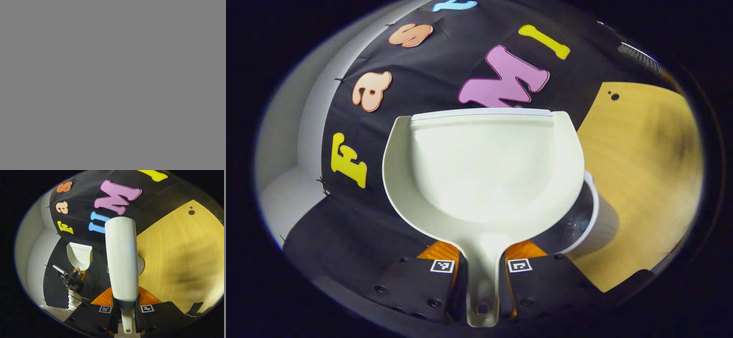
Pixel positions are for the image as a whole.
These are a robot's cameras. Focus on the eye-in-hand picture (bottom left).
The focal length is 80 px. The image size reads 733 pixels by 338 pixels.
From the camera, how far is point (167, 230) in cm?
40.6

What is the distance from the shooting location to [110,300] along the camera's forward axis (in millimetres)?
81

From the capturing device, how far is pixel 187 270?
19.7 centimetres

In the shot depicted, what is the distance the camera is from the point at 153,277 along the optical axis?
0.401m

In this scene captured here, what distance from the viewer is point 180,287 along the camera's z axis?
19.7 cm

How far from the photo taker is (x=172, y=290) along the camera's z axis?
23.1cm

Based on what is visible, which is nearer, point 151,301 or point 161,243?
point 151,301

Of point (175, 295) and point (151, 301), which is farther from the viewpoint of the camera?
point (175, 295)

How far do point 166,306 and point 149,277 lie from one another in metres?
0.459

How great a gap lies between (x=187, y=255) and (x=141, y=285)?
41.4 cm

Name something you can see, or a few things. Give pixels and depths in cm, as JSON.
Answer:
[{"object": "broom", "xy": [121, 258], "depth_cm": 7.9}]

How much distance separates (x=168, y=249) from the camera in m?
0.362

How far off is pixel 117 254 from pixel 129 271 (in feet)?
0.082

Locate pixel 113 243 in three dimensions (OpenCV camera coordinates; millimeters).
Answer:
(1, -13, 81)

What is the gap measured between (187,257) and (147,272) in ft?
1.044

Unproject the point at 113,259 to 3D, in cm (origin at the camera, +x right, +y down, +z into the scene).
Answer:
(0.1, 0.6, 8.3)

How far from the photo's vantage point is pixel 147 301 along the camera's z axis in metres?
0.070

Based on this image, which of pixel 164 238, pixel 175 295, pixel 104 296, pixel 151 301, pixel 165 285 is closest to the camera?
pixel 151 301
